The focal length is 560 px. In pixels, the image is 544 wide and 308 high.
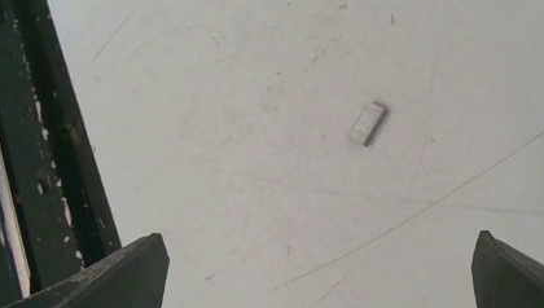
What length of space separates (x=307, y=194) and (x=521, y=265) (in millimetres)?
245

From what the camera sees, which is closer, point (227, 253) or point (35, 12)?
point (227, 253)

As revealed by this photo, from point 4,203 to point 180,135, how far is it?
16.5 centimetres

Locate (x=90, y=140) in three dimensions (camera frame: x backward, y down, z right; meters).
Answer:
(-0.451, -0.010, -0.141)

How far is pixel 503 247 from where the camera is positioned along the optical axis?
0.423 feet

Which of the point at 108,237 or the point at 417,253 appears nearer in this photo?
the point at 417,253

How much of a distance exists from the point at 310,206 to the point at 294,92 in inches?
3.17

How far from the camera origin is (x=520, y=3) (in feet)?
1.088

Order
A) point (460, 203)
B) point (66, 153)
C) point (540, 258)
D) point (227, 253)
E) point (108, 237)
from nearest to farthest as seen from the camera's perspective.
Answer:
point (540, 258), point (460, 203), point (227, 253), point (108, 237), point (66, 153)

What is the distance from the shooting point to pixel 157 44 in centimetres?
44.8

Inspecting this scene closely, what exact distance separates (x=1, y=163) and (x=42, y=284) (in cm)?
11.5

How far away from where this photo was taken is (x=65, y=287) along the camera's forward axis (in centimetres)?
10.7

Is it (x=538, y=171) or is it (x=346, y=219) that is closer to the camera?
(x=538, y=171)

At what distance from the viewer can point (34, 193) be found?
0.456 meters

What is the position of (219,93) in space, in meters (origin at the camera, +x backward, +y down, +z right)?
(-0.409, -0.043, -0.036)

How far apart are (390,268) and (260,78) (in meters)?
0.162

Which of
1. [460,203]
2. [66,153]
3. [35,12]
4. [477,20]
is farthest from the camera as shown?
[35,12]

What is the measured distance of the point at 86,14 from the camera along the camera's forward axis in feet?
1.614

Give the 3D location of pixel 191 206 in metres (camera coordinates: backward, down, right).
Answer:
(-0.393, 0.037, -0.055)

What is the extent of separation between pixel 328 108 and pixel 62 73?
0.820 feet

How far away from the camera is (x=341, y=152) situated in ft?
1.165

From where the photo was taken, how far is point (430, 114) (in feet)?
1.103

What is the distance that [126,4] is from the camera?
0.475 meters
